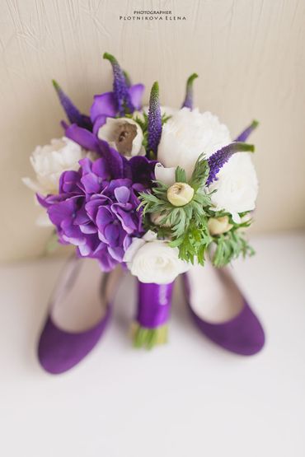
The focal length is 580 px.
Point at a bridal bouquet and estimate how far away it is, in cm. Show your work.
Location: (147, 189)
Edges: (56, 83), (217, 266)
Apparent size = sqrt((217 - 56)^2 + (266 - 83)^2) = 244 px
Real size ≈ 25.9 cm
Depth = focal length * real size / apparent size = 580 * 25.9 / 244 = 61.6 cm
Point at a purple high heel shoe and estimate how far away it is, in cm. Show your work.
Location: (76, 314)
Edges: (52, 373), (97, 263)
Apparent size = sqrt((97 - 52)^2 + (373 - 263)^2) = 119 px
Real size ≈ 16.9 cm
Depth = focal length * real size / apparent size = 580 * 16.9 / 119 = 82.4 cm
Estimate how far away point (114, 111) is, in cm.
66.1
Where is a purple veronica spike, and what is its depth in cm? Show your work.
Location: (154, 119)
Edges: (154, 156), (156, 81)
Apparent size = sqrt((156 - 154)^2 + (156 - 81)^2) = 75 px
Real size ≈ 7.7 cm
Depth = focal length * real size / apparent size = 580 * 7.7 / 75 = 59.5 cm
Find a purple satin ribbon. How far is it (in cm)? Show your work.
Location: (153, 304)
Edges: (149, 328), (157, 284)
Apparent size = sqrt((157 - 149)^2 + (328 - 284)^2) = 45 px
Real size ≈ 5.8 cm
Depth = focal length * real size / apparent size = 580 * 5.8 / 45 = 74.8 cm
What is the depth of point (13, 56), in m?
0.655
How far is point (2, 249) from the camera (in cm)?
86.9
